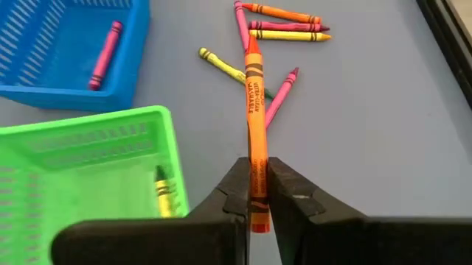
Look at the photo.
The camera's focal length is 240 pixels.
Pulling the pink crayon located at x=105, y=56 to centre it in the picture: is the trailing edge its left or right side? Left
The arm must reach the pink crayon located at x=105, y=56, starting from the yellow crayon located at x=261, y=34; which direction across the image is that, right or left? Left
